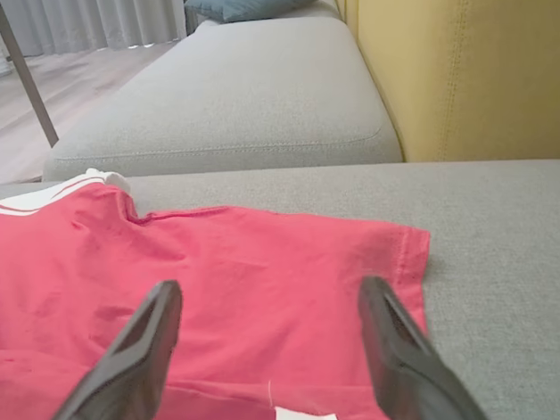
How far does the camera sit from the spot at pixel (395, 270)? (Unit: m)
Roughly 0.271m from the viewpoint.
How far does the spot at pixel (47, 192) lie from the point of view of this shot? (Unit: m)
Close to 0.397m.
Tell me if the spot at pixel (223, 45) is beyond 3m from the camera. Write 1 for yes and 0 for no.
0
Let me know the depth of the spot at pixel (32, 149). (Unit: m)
I'd say 1.754m.
